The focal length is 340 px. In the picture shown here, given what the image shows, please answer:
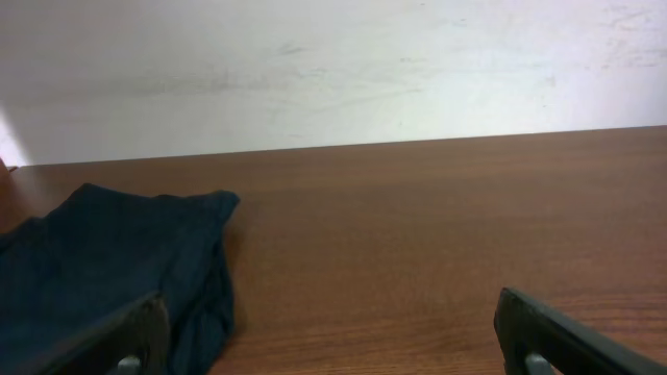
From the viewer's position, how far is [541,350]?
7.6 centimetres

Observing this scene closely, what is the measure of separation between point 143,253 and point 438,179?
0.39 metres

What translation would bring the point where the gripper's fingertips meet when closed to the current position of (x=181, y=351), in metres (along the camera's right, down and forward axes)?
(-0.112, 0.087, 0.153)

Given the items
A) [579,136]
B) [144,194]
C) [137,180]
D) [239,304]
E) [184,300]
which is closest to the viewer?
[184,300]

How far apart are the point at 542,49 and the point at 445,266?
442 mm

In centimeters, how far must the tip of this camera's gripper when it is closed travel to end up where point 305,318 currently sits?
21.8

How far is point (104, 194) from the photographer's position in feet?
1.34

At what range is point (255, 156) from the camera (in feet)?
1.97

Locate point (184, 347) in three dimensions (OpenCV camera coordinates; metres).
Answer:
(-0.112, 0.119, 0.251)

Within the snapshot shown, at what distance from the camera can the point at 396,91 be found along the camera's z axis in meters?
0.58

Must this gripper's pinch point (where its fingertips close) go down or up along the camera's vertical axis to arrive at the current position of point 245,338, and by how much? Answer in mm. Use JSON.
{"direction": "down", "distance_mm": 91}

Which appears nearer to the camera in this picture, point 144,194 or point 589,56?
point 144,194

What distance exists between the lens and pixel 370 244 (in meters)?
0.38

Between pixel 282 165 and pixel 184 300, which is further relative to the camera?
pixel 282 165

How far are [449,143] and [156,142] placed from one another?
1.724ft

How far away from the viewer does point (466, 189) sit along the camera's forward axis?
1.550ft

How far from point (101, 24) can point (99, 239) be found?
35.4 centimetres

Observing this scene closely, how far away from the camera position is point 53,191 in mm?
523

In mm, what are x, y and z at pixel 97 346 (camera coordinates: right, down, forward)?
(-48, 32, 67)

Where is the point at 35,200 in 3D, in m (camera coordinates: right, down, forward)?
(-0.445, 0.018, 0.499)

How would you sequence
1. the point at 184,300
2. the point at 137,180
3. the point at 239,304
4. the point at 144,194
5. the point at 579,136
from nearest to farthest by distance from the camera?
the point at 184,300 < the point at 239,304 < the point at 144,194 < the point at 137,180 < the point at 579,136

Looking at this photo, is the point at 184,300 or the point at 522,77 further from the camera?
the point at 522,77

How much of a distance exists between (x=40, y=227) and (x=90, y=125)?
0.939 ft

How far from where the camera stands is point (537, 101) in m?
0.60

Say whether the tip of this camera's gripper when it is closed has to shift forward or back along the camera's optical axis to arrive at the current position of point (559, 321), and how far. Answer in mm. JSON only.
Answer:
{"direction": "back", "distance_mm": 23}

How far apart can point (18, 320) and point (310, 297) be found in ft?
0.76

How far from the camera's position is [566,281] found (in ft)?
1.04
